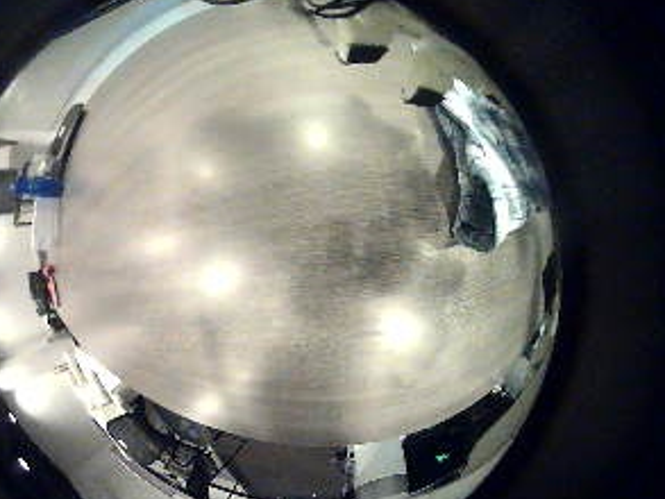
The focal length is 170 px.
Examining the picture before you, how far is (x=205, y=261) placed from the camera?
12.3 cm

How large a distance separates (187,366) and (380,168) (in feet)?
0.950

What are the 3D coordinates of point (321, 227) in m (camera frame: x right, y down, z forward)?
(-0.008, -0.017, 0.135)

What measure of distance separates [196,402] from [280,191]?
288mm

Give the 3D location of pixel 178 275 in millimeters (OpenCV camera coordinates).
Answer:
(-150, 23, 119)

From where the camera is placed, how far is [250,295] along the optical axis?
0.129 m

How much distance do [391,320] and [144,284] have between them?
271mm

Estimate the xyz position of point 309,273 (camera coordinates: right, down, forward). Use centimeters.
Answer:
(-1.7, 1.9, 13.4)

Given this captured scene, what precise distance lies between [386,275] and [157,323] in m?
0.253

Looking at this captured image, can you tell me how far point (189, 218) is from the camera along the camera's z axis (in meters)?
0.121

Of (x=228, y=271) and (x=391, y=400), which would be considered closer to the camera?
(x=228, y=271)

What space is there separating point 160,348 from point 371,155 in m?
0.318

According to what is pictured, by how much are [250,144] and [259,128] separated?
18 mm

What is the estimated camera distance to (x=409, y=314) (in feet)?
0.477

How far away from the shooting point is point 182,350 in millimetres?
119

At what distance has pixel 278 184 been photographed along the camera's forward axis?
0.131 meters

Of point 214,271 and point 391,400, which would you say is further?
point 391,400

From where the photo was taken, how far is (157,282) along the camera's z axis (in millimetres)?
115

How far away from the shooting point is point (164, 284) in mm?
117

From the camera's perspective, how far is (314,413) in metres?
0.137
